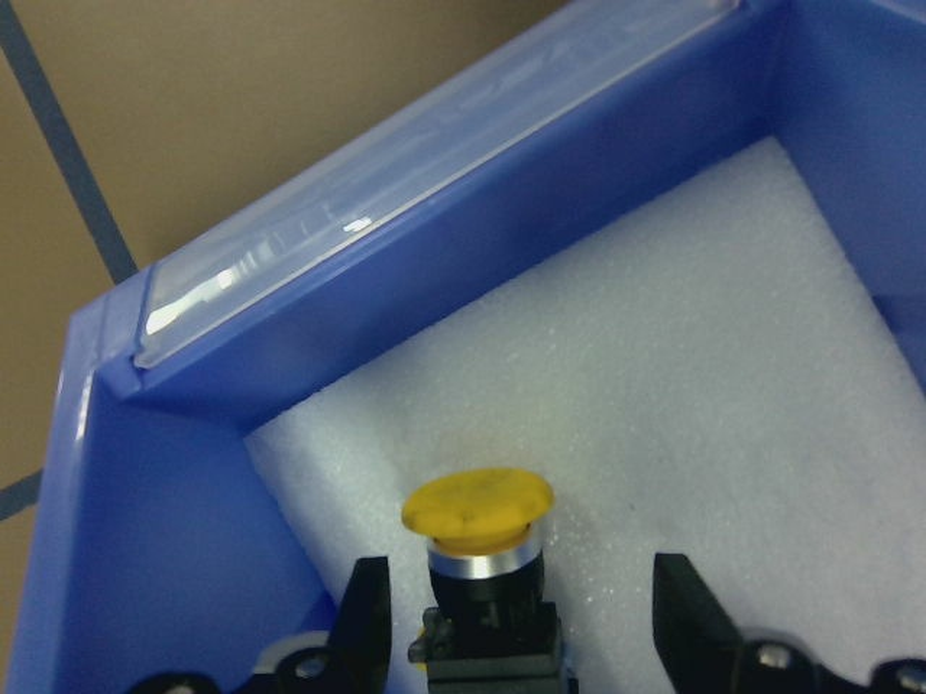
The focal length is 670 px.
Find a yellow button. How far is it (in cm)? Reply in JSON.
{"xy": [478, 512], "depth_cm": 16.6}
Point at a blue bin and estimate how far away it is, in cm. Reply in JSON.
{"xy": [168, 564], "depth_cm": 14.5}
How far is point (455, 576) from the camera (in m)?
0.165
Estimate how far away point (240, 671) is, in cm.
14.8
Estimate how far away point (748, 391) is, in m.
0.184
